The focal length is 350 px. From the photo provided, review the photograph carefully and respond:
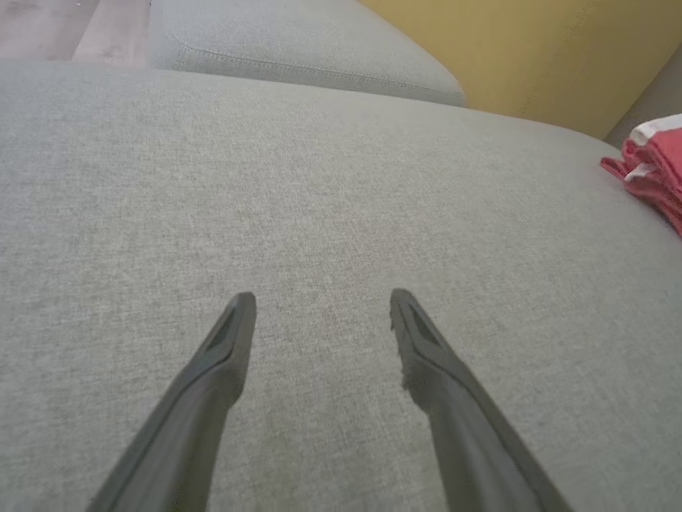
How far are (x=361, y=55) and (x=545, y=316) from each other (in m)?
0.555

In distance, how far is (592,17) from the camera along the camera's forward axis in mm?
569

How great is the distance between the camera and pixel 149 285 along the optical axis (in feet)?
0.421

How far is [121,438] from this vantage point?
0.094 m

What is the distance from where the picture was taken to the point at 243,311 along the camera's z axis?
0.307ft

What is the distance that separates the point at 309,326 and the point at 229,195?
0.083m

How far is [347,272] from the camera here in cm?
16.2

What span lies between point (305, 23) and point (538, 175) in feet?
1.612

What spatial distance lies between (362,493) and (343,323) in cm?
6.0

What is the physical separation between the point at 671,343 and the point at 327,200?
0.720 ft

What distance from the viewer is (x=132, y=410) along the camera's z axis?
9.9 centimetres

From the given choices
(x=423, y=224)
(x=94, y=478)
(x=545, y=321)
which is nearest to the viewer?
(x=94, y=478)

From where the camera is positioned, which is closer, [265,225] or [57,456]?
[57,456]

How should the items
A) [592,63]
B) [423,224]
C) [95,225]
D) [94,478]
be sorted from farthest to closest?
1. [592,63]
2. [423,224]
3. [95,225]
4. [94,478]

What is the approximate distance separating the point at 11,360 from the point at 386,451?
12.4 cm

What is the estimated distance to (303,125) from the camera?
25.5 cm

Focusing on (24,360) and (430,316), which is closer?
(24,360)

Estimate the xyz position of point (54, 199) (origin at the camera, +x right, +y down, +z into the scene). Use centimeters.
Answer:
(-12.6, -2.5, 14.4)

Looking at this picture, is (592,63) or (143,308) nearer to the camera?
(143,308)

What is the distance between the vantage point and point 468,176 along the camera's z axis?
0.263 meters

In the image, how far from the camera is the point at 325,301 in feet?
0.482

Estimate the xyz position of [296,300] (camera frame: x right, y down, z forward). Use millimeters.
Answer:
(-19, 19, 143)

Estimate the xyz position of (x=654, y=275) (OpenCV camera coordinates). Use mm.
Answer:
(223, 14, 250)
